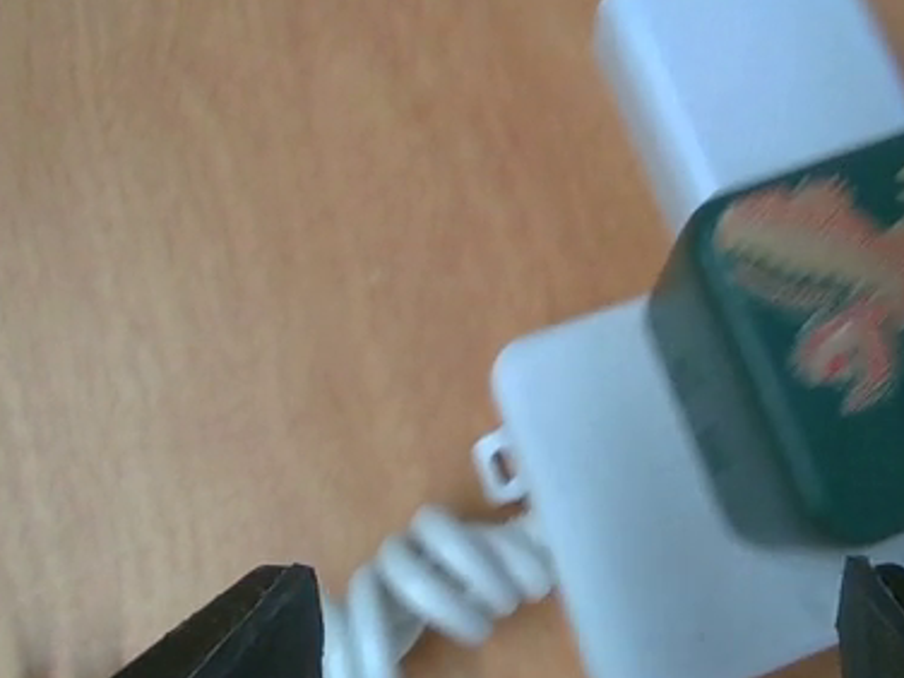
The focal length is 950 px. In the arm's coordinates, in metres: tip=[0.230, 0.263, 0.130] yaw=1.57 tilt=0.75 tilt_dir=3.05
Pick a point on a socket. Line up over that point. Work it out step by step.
Socket: at (640, 551)
Going straight down, the gripper lands at: (540, 592)
Offset right in the image ≈ 0.019 m
Offset up in the image ≈ 0.008 m
Image right, in the arm's axes = (cos(yaw), sin(yaw)) = (cos(1.57), sin(1.57)) = (0.001, 1.000)
Image up, in the arm's axes = (-sin(yaw), cos(yaw)) = (-1.000, 0.001)
Move = offset right × image right + offset up × image up = 0.019 × (0.001, 1.000) + 0.008 × (-1.000, 0.001) = (-0.008, 0.019) m
Goal = tip + move = (0.230, 0.263) + (-0.008, 0.019) = (0.222, 0.282) m
Distance to move = √((-0.008)² + 0.019²) = 0.021 m
Lined up to begin with (within 0.02 m)? 0.021 ≥ 0.02, so no
